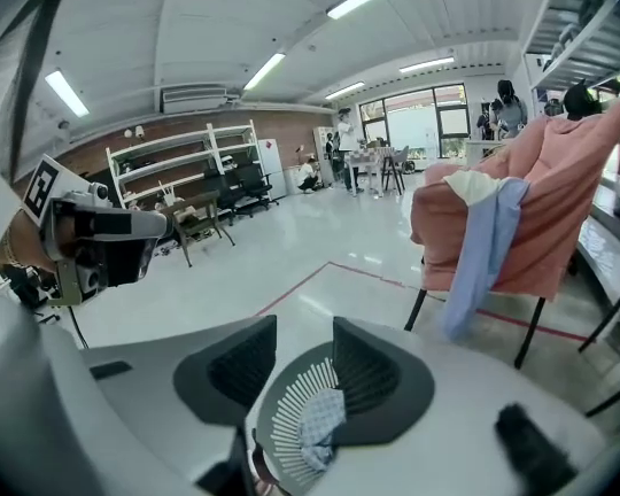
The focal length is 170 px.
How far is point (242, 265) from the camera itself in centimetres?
164.4

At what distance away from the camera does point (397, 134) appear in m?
4.391

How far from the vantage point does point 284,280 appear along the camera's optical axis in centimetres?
129.7

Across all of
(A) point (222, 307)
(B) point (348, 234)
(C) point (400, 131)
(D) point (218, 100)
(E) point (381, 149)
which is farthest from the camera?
(C) point (400, 131)

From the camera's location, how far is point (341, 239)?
170.1cm

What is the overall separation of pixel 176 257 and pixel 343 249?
2.457 meters

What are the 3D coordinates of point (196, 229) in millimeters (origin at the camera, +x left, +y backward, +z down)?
(1541, -2082, -241)

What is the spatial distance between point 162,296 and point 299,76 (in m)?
4.927

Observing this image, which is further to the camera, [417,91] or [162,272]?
[417,91]

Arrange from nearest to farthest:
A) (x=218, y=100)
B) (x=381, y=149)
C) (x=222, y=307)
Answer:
(x=222, y=307)
(x=381, y=149)
(x=218, y=100)

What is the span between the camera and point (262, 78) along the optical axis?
2733 millimetres

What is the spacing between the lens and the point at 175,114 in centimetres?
258.8

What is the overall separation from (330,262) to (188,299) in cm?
127.5

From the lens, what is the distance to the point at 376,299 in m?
0.943

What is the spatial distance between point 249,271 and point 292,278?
18.60 inches

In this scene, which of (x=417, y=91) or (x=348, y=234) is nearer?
(x=348, y=234)

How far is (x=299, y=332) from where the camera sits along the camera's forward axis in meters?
0.859

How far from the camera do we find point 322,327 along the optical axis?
85.5cm

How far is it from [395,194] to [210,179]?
366.2 centimetres

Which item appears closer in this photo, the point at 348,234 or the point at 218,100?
the point at 348,234

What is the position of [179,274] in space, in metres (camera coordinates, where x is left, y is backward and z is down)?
(1.530, -1.738, 0.338)

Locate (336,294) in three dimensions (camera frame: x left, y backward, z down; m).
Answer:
(-0.167, -1.047, 0.289)

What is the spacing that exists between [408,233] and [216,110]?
4.704 meters
